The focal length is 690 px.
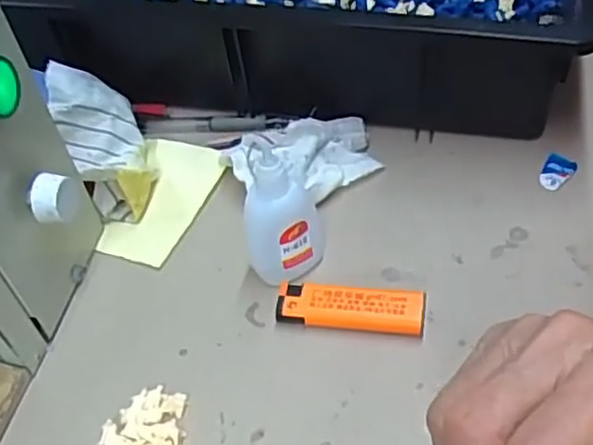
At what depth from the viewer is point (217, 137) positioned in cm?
49.0

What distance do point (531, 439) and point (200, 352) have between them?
0.712 feet

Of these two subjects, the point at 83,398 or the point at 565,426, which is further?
the point at 83,398

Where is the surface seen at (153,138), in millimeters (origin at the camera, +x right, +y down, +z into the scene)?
(-103, -61, 501)

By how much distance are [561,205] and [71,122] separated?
32.5 centimetres

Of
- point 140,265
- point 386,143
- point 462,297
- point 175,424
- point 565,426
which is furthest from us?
point 386,143

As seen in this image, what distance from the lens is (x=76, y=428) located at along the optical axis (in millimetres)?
352

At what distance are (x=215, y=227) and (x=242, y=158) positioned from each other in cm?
4.7

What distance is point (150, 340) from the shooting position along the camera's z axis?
38.3 centimetres

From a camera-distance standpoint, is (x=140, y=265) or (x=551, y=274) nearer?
(x=551, y=274)

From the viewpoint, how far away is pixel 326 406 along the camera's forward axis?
0.346 meters

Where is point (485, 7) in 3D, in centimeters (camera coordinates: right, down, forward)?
(14.3, -16.2, 51.1)

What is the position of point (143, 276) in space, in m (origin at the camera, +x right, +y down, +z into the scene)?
(-0.092, 0.032, 0.416)

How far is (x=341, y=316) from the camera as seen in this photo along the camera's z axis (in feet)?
1.216

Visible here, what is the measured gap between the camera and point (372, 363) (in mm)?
359

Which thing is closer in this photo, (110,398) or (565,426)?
(565,426)

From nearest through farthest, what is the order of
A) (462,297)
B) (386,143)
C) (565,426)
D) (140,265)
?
(565,426)
(462,297)
(140,265)
(386,143)

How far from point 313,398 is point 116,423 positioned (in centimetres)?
9.9

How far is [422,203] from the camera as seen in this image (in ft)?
1.419

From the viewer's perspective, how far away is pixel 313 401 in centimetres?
34.9

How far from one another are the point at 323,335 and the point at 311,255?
0.162ft

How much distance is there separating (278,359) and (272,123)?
195 mm

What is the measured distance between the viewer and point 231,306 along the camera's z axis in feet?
1.293
